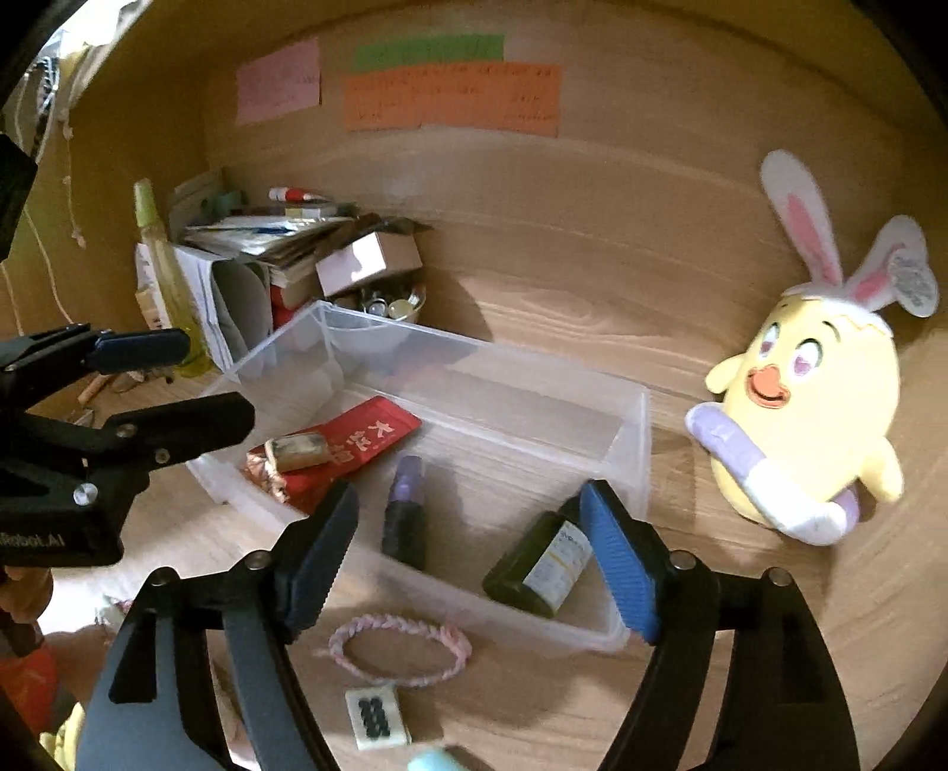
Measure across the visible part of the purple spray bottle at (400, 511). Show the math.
True span ~ 2.3 cm
Edges: (384, 511), (424, 512)
Apparent span = sqrt((424 - 384)**2 + (512 - 511)**2) = 40 px
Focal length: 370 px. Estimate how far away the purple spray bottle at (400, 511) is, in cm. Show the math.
Depth = focal length * true span / apparent span = 370 * 2.3 / 40 = 21.3 cm
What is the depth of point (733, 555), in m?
0.20
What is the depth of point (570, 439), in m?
0.26
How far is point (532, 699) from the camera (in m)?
0.14
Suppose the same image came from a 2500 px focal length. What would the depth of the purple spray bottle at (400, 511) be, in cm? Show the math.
Depth = focal length * true span / apparent span = 2500 * 2.3 / 40 = 143.8 cm
